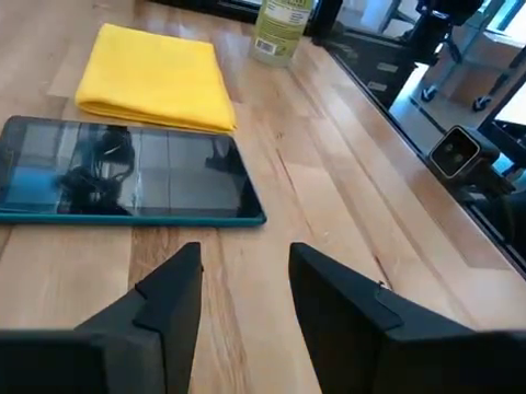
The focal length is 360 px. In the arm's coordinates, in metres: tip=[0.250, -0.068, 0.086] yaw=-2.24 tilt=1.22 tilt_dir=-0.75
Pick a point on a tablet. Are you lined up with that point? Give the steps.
Tablet: at (78, 173)
Going straight down, the gripper lands at: (190, 391)
Error right in the picture ≈ -0.094 m
Error up in the picture ≈ 0.138 m
Picture right, in the arm's axes = (cos(yaw), sin(yaw)) = (cos(-2.24), sin(-2.24)) = (-0.620, -0.784)
Picture up, in the arm's axes = (-sin(yaw), cos(yaw)) = (0.784, -0.620)
Move = error right × picture right + error up × picture up = -0.094 × (-0.620, -0.784) + 0.138 × (0.784, -0.620) = (0.166, -0.012) m
Target = tip + move = (0.250, -0.068) + (0.166, -0.012) = (0.416, -0.080) m
Distance to move = √(0.166² + (-0.012)²) = 0.166 m
Lined up (within 0.02 m)? 0.166 ≥ 0.02, so no
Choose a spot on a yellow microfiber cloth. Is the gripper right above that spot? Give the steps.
Yellow microfiber cloth: at (151, 82)
Going straight down, the gripper lands at: (190, 391)
Error right in the picture ≈ -0.065 m
Error up in the picture ≈ 0.300 m
Picture right, in the arm's axes = (cos(yaw), sin(yaw)) = (cos(-2.24), sin(-2.24)) = (-0.620, -0.784)
Picture up, in the arm's axes = (-sin(yaw), cos(yaw)) = (0.784, -0.620)
Move = error right × picture right + error up × picture up = -0.065 × (-0.620, -0.784) + 0.300 × (0.784, -0.620) = (0.275, -0.135) m
Target = tip + move = (0.250, -0.068) + (0.275, -0.135) = (0.525, -0.203) m
Distance to move = √(0.275² + (-0.135)²) = 0.306 m
Lined up (within 0.02 m)? 0.306 ≥ 0.02, so no
